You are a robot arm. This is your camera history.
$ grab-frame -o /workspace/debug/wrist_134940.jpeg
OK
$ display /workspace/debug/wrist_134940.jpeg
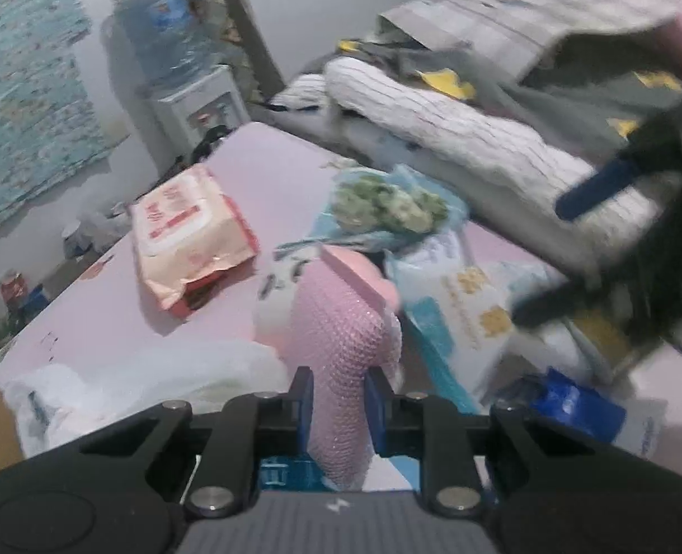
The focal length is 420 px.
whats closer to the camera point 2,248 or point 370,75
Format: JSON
{"answer": "point 370,75"}
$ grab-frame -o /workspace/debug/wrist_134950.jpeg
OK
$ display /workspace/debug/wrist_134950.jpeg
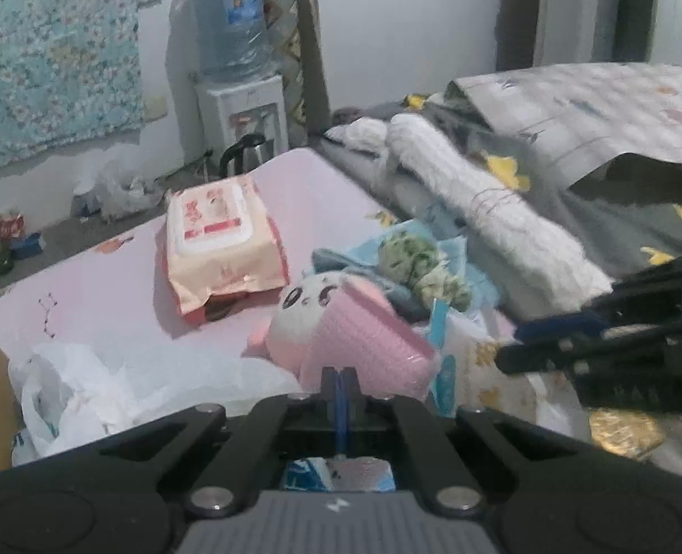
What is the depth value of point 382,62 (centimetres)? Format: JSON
{"answer_cm": 185.0}
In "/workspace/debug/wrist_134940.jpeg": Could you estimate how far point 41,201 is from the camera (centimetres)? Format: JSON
{"answer_cm": 134.5}
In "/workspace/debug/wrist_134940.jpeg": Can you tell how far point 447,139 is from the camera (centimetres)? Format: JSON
{"answer_cm": 34.6}
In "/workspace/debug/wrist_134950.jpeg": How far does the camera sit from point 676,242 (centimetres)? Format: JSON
{"answer_cm": 37.7}
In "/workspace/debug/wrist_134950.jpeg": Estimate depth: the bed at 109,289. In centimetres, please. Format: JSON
{"answer_cm": 42.9}
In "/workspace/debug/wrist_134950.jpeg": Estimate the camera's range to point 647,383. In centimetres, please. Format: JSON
{"answer_cm": 11.8}
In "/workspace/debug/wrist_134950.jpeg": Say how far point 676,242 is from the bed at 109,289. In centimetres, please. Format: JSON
{"answer_cm": 66.5}
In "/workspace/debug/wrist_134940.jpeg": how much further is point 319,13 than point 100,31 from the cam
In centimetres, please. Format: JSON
{"answer_cm": 51.0}
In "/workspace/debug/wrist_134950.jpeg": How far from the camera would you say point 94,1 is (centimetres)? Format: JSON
{"answer_cm": 107.4}
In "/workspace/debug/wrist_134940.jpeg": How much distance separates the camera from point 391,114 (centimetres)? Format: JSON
{"answer_cm": 38.9}
